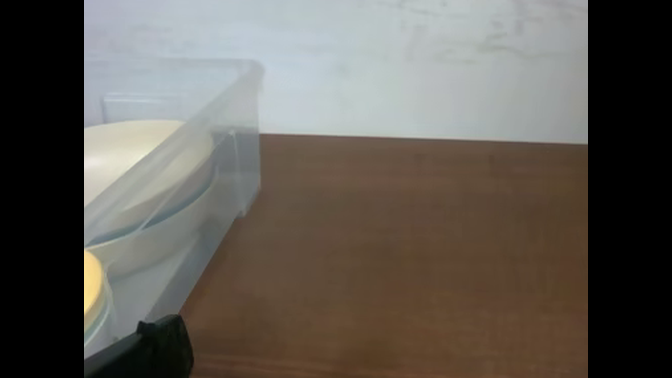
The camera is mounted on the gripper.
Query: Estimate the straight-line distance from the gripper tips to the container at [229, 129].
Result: 31.8 cm
